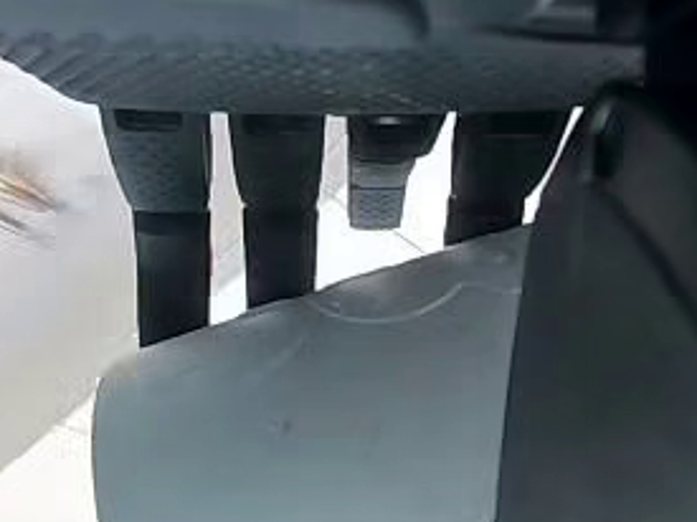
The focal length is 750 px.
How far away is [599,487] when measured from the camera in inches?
2.20

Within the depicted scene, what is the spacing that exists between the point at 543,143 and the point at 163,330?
8.1 cm

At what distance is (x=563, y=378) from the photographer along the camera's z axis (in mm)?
60

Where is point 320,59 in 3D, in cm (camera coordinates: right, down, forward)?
(-0.3, -1.9, 7.4)

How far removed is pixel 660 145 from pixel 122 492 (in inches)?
3.27

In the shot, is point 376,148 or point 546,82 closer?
point 546,82

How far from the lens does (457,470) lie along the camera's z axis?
0.09 m

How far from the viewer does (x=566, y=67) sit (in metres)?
0.07

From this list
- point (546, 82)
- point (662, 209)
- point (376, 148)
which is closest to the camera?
point (662, 209)

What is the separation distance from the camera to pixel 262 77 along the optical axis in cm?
8.0

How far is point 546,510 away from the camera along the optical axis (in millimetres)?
64

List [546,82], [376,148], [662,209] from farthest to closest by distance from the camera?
[376,148] → [546,82] → [662,209]

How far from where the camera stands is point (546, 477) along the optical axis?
0.210 feet

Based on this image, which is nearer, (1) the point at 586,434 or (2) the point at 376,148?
(1) the point at 586,434

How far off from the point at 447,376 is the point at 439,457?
0.034 ft

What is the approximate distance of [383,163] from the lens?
13.6 cm

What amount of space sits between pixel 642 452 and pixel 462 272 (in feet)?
0.19

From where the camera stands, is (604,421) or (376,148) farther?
(376,148)

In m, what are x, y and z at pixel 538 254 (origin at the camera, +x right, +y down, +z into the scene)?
(0.016, -0.001, 0.063)

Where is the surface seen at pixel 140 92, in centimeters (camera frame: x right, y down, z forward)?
(-2.4, -2.0, 8.9)

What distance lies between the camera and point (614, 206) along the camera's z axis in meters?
0.05

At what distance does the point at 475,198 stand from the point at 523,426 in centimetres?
7.2

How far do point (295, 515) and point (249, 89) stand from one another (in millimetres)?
52
